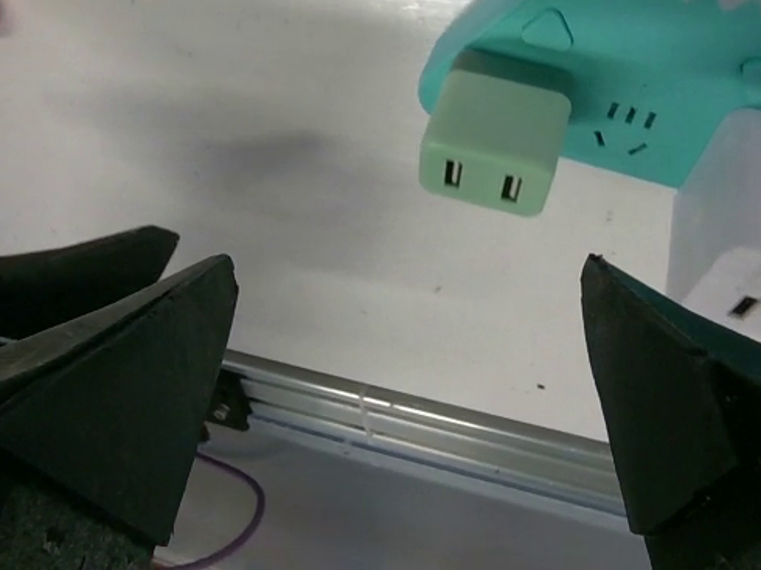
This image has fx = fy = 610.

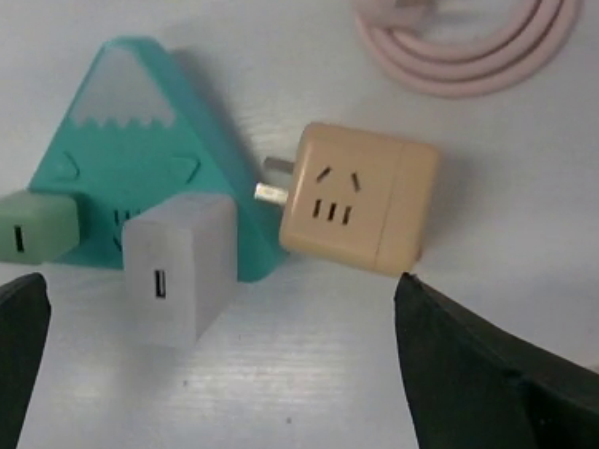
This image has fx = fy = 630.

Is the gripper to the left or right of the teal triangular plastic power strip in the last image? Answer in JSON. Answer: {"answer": "right"}
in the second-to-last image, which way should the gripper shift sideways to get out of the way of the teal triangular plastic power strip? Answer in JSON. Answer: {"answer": "left"}
